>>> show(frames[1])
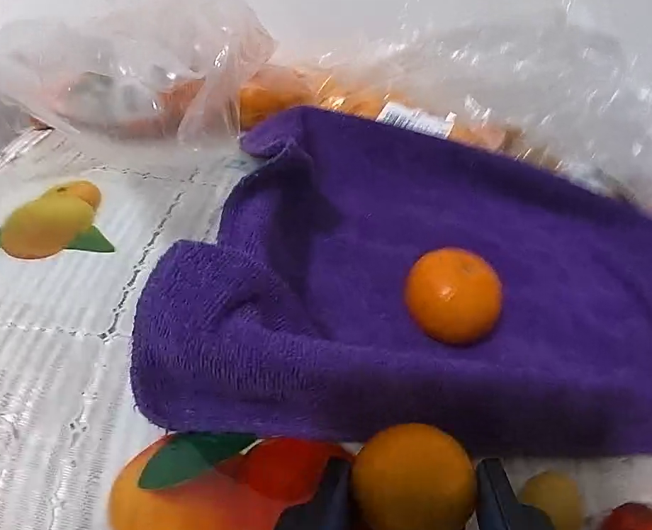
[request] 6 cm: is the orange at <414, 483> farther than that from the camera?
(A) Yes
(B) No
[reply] (A)
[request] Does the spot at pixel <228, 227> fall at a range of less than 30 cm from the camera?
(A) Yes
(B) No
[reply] (A)
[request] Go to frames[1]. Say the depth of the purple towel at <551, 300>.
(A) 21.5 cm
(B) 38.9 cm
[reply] (A)
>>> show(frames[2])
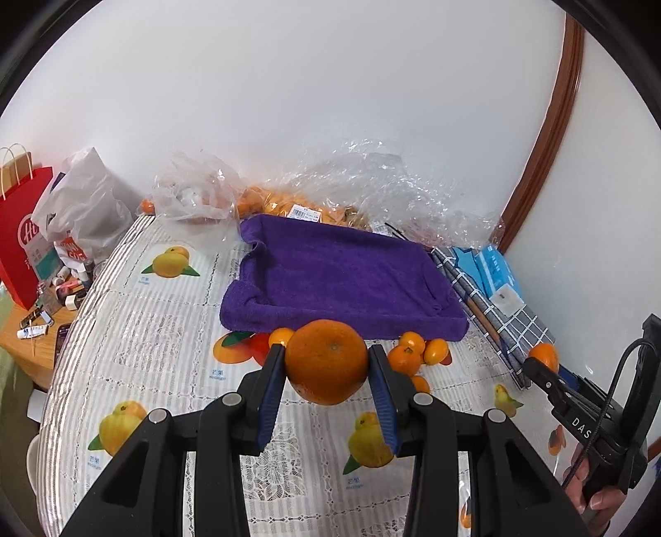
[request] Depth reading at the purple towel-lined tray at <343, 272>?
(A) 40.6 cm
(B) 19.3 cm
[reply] (A)
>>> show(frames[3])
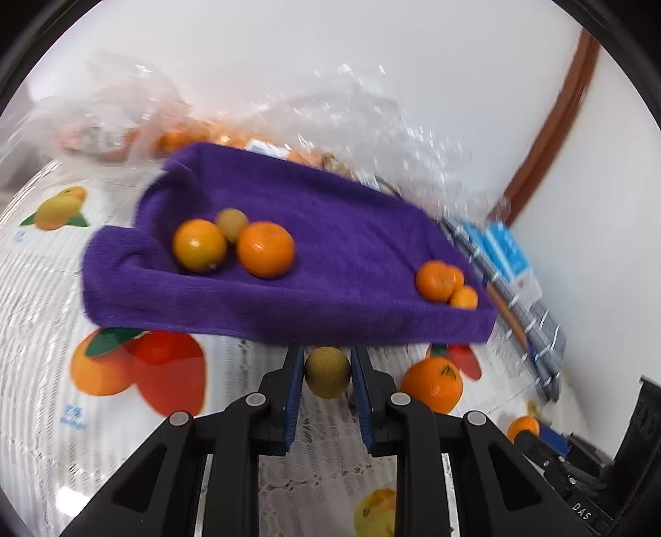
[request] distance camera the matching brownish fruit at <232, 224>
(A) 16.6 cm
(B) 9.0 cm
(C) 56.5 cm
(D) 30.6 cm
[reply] (A)
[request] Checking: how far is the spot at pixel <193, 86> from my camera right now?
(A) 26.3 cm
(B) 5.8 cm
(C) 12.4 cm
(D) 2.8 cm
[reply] (A)
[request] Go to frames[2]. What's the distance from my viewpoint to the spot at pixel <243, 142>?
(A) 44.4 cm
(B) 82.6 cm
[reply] (A)
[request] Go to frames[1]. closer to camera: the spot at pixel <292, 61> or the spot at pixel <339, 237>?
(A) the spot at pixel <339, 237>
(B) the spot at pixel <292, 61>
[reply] (A)
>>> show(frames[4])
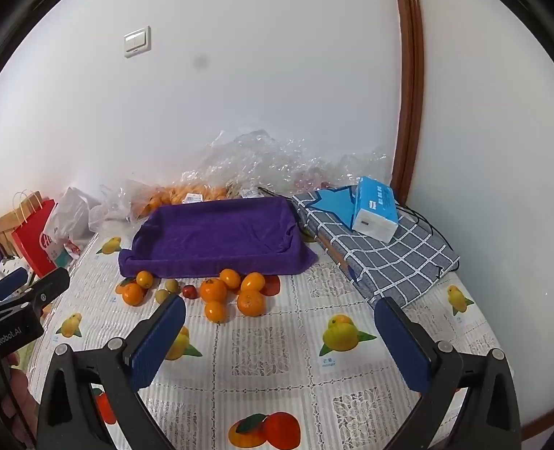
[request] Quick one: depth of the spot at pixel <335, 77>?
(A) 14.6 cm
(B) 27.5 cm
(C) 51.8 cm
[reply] (C)
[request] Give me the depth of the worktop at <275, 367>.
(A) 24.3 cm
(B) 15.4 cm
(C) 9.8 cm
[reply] (A)
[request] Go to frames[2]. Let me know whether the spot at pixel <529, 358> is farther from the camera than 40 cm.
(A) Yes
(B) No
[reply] (B)
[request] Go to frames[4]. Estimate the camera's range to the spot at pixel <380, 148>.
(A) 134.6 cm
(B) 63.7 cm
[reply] (B)
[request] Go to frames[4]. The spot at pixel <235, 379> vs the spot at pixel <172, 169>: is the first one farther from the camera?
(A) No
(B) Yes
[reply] (A)
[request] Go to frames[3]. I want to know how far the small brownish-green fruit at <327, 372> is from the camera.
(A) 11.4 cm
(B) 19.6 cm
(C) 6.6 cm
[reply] (A)
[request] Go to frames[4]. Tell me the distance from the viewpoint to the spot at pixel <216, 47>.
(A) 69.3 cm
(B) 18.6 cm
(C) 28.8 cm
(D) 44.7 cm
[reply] (D)
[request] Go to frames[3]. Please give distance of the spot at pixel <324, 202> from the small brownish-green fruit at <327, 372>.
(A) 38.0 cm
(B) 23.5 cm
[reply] (B)
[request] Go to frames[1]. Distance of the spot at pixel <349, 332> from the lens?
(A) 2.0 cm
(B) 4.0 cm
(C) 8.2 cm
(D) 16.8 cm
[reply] (D)
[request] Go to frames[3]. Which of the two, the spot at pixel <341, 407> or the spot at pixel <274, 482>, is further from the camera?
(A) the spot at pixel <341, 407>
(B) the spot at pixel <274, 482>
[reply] (A)
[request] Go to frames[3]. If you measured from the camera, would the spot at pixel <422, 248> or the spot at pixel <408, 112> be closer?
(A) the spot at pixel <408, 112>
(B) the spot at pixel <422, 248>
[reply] (B)
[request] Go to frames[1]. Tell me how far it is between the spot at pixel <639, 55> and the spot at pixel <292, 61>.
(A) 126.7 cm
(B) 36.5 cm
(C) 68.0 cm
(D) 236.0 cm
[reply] (B)
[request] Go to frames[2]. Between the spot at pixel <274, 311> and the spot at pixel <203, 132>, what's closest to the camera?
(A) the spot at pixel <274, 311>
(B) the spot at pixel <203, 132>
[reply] (A)
